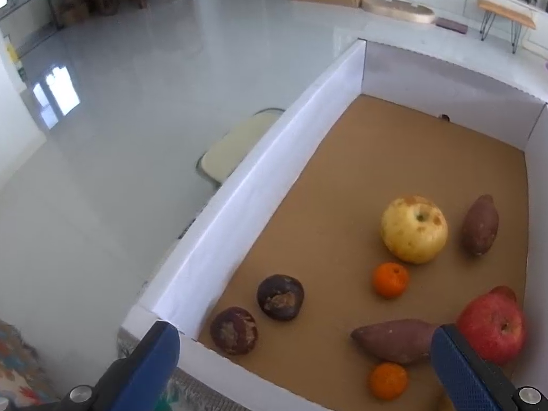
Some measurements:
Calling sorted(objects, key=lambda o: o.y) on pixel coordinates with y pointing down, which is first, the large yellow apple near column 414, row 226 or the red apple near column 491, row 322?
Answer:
the large yellow apple
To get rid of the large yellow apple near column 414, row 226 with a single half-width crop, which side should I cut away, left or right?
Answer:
right
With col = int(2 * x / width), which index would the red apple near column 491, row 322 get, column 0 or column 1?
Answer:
column 1
